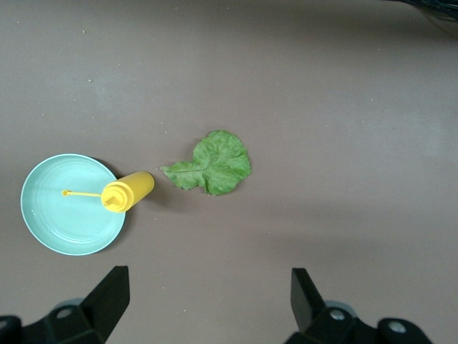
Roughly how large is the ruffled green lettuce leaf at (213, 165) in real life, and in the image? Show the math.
True size ≈ 14.8 cm
Opposite edges: (182, 188), (243, 145)
Size in the image = √((243 − 182)² + (188 − 145)²) = 75 px
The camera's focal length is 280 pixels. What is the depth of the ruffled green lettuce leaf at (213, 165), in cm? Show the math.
Depth = focal length × true size / size in the image = 280 × 14.8 / 75 = 55.3 cm
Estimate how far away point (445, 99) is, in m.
0.544
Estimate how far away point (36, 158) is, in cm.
54.0
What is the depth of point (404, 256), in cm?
57.9
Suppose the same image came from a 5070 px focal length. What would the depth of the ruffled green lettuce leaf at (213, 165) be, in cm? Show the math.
Depth = focal length × true size / size in the image = 5070 × 14.8 / 75 = 1000.5 cm
